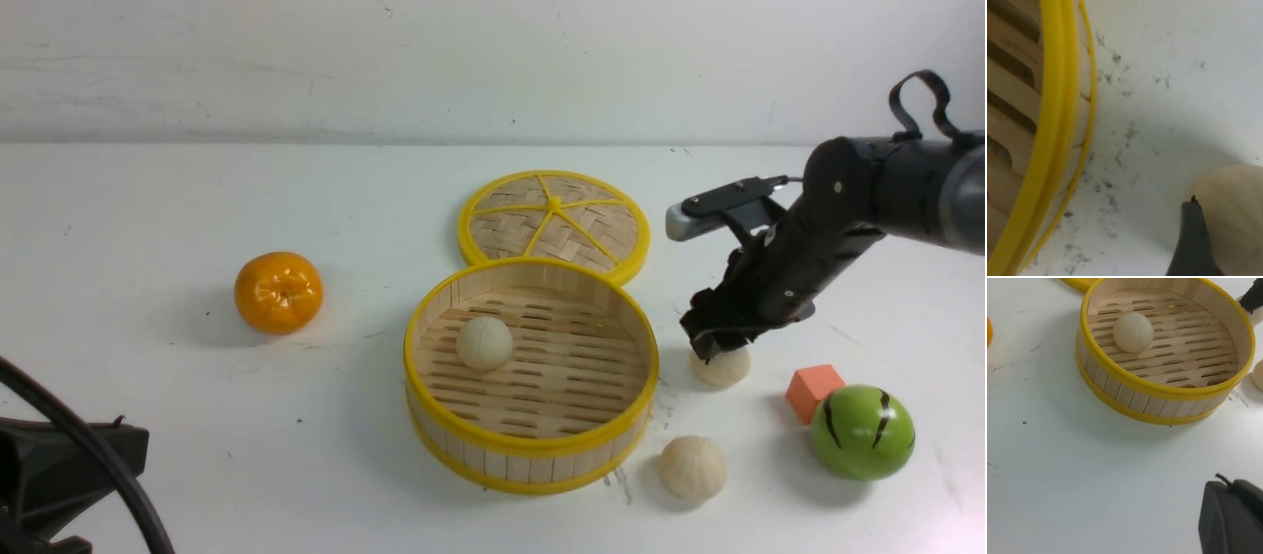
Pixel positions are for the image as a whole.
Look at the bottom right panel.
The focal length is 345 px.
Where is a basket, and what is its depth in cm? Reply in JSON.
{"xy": [1152, 389], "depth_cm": 36.3}
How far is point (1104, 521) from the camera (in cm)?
35.0
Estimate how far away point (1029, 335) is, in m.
0.47
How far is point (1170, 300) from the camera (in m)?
0.49
